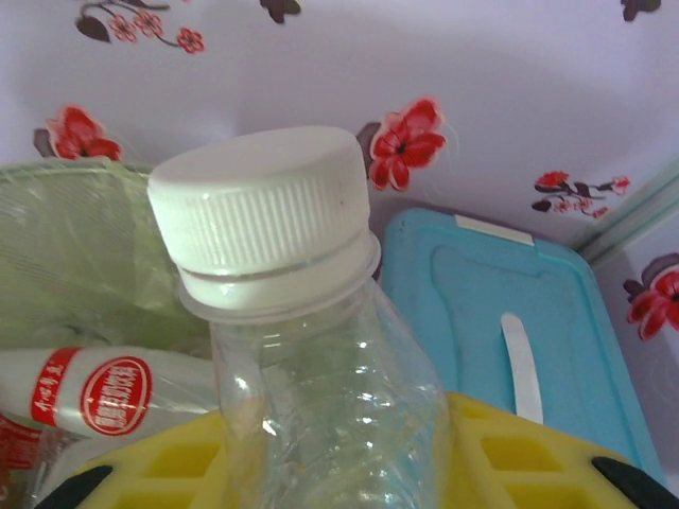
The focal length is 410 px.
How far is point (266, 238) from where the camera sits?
0.067 m

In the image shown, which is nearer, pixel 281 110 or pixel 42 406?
pixel 42 406

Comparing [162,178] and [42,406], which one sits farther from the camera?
[42,406]

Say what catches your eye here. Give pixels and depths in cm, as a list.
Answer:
- white cap [270,221]: 6.7 cm
- red-and-white labelled bottle [97,396]: 22.6 cm

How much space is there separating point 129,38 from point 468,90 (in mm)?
292

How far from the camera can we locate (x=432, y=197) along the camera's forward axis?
477 millimetres

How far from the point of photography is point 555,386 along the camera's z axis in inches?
14.05

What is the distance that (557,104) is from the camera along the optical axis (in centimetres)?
37.8

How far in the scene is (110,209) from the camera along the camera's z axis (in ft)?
0.779

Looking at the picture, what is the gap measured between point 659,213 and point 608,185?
64mm

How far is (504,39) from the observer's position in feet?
1.092

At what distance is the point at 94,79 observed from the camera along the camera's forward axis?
36.7 cm

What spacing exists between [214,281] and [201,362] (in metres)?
0.209

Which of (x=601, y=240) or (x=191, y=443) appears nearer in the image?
(x=191, y=443)

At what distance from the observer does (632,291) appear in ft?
1.541

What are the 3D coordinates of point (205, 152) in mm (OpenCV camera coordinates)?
(-28, -21, 85)

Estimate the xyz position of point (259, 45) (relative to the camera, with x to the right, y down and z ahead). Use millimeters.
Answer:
(-69, -174, 340)

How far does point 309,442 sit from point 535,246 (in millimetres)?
438
